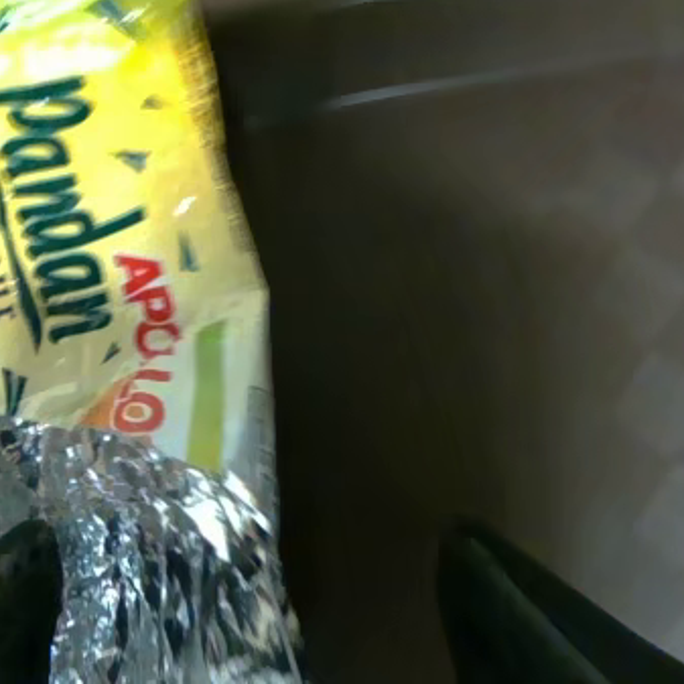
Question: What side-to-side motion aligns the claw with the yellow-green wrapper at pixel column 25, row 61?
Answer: Left 1.2 inches.

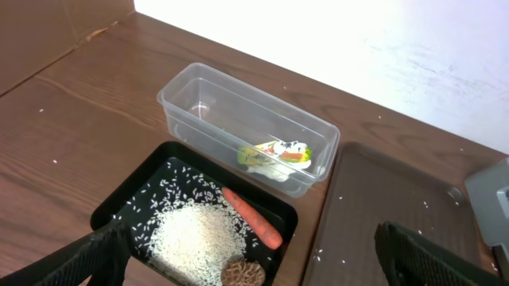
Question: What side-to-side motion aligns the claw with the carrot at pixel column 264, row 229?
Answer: Right 0.5 inches.

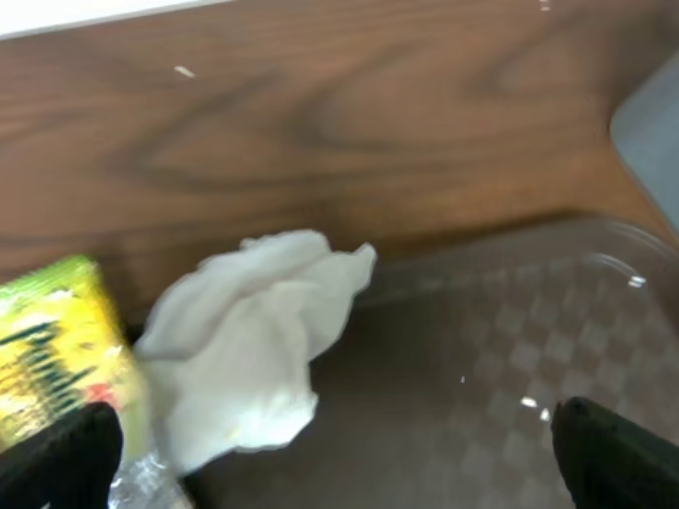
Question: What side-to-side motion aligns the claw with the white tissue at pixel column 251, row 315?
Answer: Left 1.3 inches.

